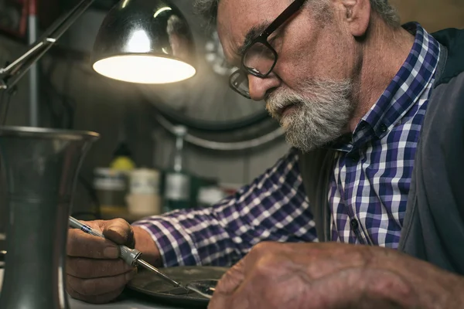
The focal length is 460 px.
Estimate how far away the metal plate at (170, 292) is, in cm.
72.4
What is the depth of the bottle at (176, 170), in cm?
183.7
